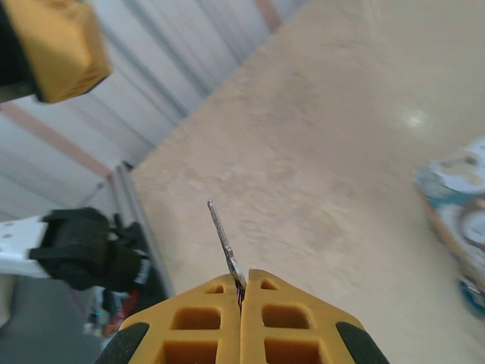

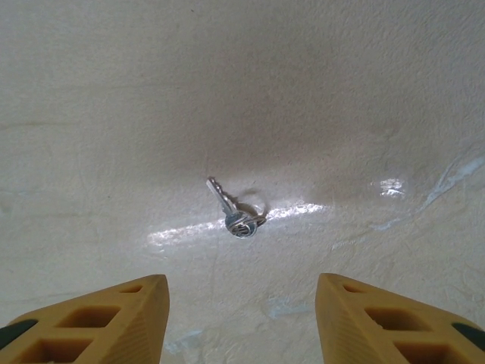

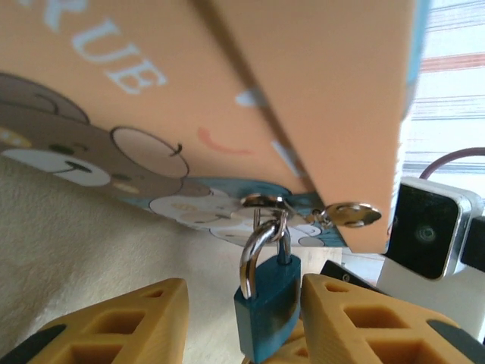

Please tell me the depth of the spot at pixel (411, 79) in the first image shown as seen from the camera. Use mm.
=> 380mm.
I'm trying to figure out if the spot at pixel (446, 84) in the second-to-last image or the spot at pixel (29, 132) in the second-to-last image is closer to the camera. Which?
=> The spot at pixel (446, 84) in the second-to-last image.
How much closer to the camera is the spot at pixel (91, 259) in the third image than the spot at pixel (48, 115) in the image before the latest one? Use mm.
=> 24mm.
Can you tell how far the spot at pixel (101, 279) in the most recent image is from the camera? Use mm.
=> 103mm.
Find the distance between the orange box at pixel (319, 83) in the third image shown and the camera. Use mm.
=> 36mm.
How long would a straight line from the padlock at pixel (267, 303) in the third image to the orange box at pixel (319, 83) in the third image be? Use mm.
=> 66mm.
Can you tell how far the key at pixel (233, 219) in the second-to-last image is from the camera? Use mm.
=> 129mm.
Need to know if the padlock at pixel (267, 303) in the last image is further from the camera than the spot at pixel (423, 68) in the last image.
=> Nope.
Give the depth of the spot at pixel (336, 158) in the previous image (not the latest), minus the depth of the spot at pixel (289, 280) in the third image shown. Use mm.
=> 23mm.
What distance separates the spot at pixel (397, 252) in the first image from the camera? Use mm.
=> 283mm.
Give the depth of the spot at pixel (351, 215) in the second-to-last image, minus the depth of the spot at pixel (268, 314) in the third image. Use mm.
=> 35mm.
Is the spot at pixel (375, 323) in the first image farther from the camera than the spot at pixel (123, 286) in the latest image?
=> Yep.
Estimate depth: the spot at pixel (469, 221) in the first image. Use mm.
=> 201mm.
